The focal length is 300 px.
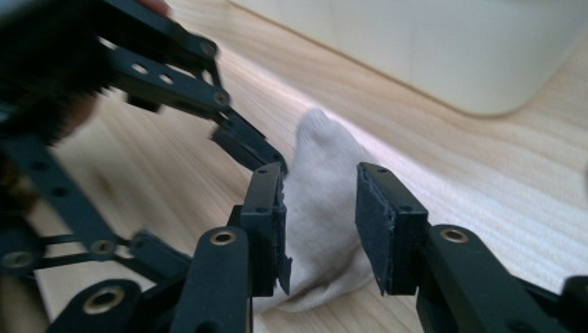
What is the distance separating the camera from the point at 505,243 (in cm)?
13.1

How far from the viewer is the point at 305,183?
4.07 inches

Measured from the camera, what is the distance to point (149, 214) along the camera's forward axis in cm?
18.4

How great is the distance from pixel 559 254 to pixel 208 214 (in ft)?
0.548

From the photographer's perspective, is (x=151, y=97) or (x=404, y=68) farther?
(x=404, y=68)

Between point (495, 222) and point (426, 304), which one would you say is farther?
point (495, 222)

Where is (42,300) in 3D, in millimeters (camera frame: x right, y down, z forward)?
(-161, 86, 192)

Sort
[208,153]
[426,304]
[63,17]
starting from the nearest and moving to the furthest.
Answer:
[426,304]
[63,17]
[208,153]

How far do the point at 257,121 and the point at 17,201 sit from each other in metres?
0.131

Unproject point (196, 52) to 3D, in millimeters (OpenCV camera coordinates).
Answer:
(-41, -48, 126)

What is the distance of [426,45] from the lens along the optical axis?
14.9cm

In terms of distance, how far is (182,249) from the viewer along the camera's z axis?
0.544 ft

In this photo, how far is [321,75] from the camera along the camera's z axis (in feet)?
0.694

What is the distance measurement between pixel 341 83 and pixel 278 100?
45 mm

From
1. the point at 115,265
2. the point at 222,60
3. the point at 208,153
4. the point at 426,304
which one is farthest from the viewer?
the point at 222,60

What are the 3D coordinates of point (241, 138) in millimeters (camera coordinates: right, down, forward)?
(-23, -13, 135)

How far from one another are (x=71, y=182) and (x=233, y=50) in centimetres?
18.2

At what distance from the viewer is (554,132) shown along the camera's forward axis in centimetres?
15.2

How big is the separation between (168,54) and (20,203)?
7.6cm

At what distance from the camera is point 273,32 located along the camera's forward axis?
9.87 inches

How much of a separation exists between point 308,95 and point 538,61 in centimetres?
12.2

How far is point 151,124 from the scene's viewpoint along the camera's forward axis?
226 millimetres

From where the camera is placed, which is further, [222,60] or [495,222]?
[222,60]
